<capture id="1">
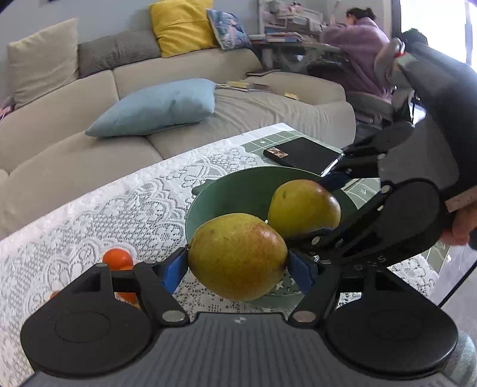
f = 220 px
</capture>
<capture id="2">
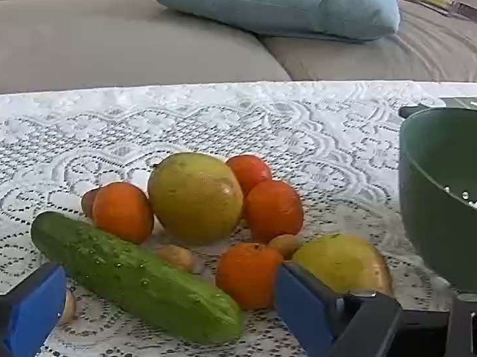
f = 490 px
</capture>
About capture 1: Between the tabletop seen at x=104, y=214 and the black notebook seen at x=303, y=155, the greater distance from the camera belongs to the black notebook.
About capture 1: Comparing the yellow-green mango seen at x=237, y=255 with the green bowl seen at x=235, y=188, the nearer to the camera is the yellow-green mango.
